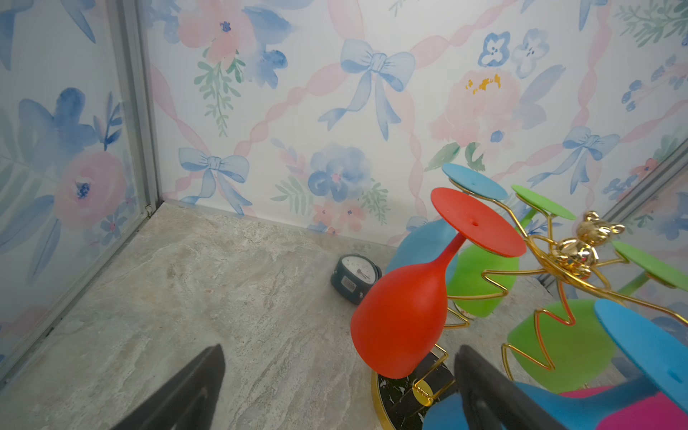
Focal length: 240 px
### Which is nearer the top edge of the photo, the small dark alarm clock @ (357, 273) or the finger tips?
the small dark alarm clock @ (357, 273)

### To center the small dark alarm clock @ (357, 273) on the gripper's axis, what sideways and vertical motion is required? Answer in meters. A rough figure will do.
right 0.04 m; down 0.22 m

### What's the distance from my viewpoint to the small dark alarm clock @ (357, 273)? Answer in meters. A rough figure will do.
0.48 m

